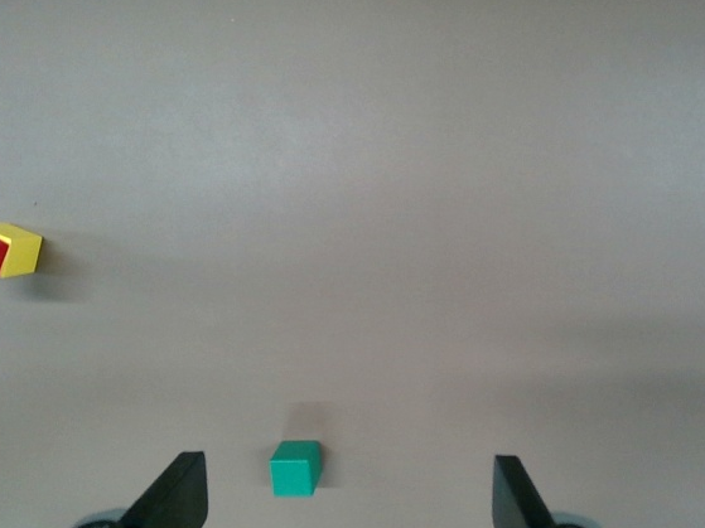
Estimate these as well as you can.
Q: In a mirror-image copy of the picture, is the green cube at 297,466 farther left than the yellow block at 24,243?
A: yes
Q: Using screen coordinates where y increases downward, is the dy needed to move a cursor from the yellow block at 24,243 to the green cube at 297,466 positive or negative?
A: positive
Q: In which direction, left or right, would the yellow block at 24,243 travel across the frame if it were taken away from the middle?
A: left
